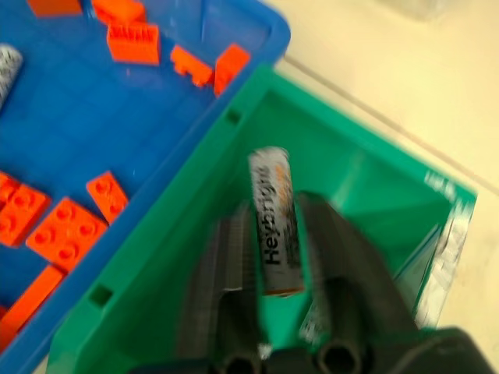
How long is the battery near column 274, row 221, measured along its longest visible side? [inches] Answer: 2
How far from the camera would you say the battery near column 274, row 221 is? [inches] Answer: 4
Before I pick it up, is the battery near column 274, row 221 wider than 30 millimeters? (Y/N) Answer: N
